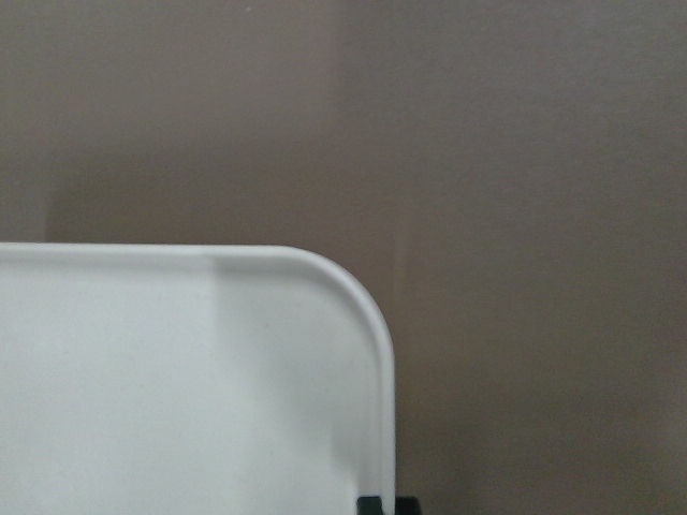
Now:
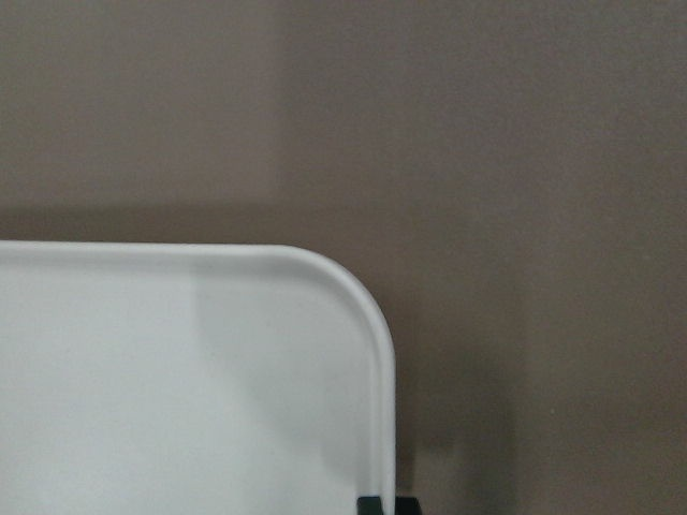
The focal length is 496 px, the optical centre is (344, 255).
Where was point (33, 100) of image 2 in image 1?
out of view
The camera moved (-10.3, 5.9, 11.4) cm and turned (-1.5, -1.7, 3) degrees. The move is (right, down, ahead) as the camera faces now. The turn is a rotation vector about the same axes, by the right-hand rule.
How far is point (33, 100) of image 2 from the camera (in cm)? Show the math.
In image 1: out of view, so can't triangulate
Estimated depth ~ 20.2 cm
